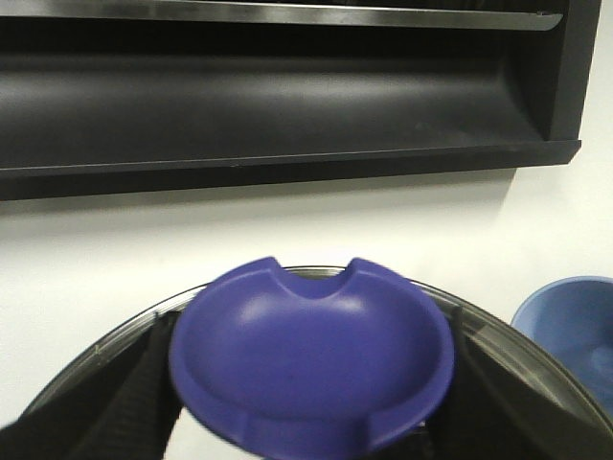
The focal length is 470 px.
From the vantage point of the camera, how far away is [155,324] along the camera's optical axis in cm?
9.1

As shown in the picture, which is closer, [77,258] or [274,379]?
[274,379]

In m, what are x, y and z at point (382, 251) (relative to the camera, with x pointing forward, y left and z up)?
(0.488, -0.078, -0.042)

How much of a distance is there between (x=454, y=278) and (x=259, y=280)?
0.451 meters

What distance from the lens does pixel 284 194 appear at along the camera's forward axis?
44.6 centimetres

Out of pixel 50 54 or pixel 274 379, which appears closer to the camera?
pixel 274 379

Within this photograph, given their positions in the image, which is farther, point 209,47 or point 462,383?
point 209,47

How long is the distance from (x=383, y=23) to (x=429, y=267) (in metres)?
0.258

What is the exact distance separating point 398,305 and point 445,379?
0.022 metres

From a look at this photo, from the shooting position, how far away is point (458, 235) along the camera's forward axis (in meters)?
0.510

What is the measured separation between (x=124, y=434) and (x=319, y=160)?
12.42 inches

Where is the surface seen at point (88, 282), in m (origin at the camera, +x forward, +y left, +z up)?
(0.410, 0.188, -0.061)

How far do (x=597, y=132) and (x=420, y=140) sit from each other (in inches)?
9.80

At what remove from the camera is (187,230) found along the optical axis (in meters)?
0.425

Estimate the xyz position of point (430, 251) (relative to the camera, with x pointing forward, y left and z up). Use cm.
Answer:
(50.4, -13.2, -4.3)

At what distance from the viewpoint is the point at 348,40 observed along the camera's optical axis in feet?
1.354

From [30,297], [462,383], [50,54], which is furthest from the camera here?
[30,297]

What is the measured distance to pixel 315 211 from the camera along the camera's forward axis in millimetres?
458

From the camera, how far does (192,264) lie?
0.433 metres

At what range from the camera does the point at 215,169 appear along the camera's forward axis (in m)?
0.352

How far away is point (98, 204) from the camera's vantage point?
400mm

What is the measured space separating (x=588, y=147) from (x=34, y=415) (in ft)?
1.940

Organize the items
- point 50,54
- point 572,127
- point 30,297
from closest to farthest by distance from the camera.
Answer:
1. point 50,54
2. point 30,297
3. point 572,127
